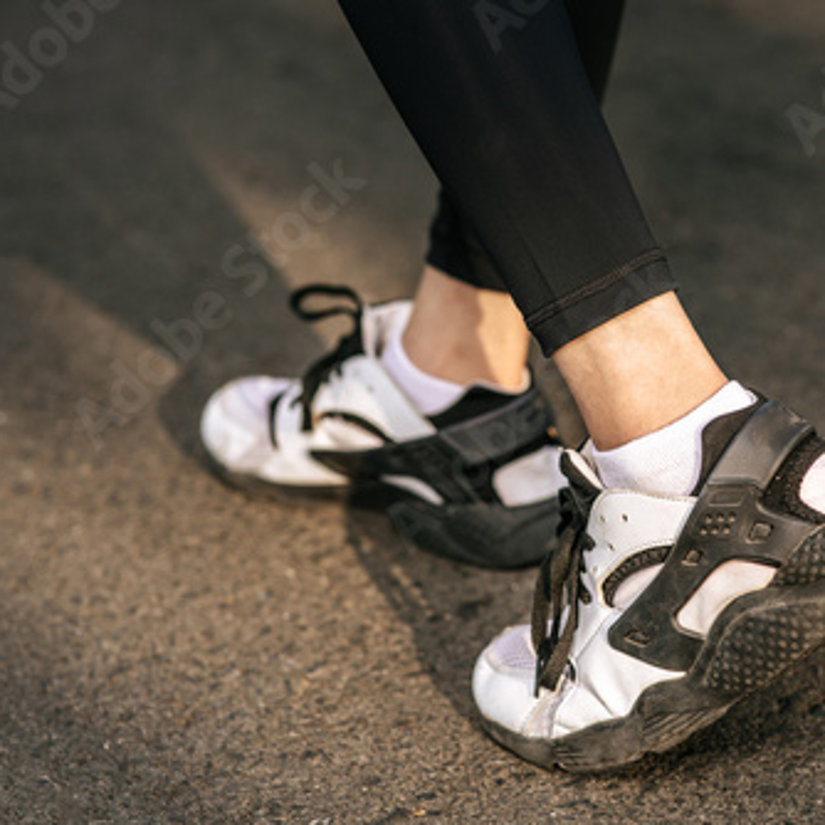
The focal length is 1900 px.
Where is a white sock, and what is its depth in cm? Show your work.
Position in the image: (668, 448)
Edge pixels: (606, 485), (752, 393)
Apparent span = sqrt((752 - 606)^2 + (485 - 393)^2) = 173 px
Physical span ≈ 8.6 cm
Distance = focal length * physical span / apparent span = 1900 * 8.6 / 173 = 94.5 cm
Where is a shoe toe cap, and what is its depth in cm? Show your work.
Position in the image: (240, 421)
Edge pixels: (221, 463), (260, 379)
Apparent span = sqrt((260 - 221)^2 + (463 - 379)^2) = 93 px
Physical span ≈ 6.3 cm
Distance = focal length * physical span / apparent span = 1900 * 6.3 / 93 = 128.7 cm
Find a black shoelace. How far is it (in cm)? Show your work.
Position in the image: (561, 584)
Edge pixels: (544, 687), (576, 473)
Apparent span = sqrt((576 - 544)^2 + (687 - 473)^2) = 216 px
Physical span ≈ 11.5 cm
Distance = focal length * physical span / apparent span = 1900 * 11.5 / 216 = 101.2 cm
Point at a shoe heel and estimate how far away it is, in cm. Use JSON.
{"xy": [811, 606], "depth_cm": 93.3}
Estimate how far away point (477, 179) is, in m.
0.922
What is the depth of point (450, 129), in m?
0.918
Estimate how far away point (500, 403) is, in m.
1.185
